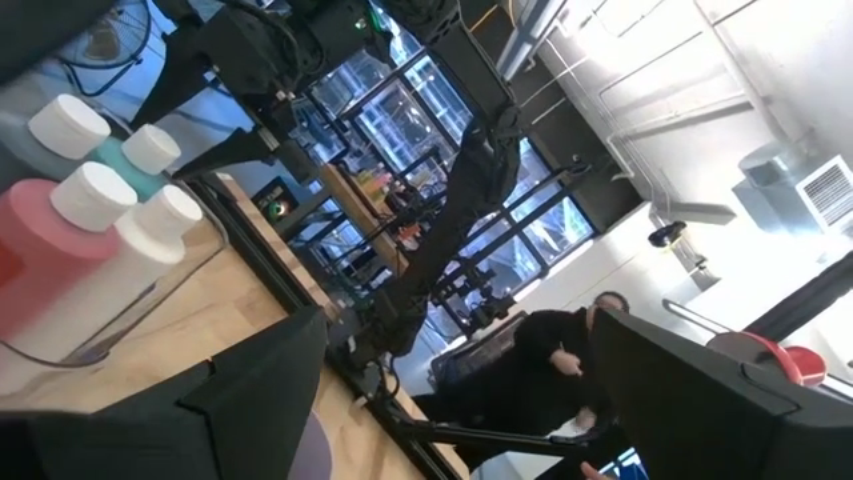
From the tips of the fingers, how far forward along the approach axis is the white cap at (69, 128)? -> 5.2 inches
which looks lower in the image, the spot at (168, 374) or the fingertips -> The spot at (168, 374)
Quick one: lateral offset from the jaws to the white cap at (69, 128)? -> Left by 7.8 inches
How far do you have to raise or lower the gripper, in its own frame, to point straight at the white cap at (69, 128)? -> Up by 1.4 inches
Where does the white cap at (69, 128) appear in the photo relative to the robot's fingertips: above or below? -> Above
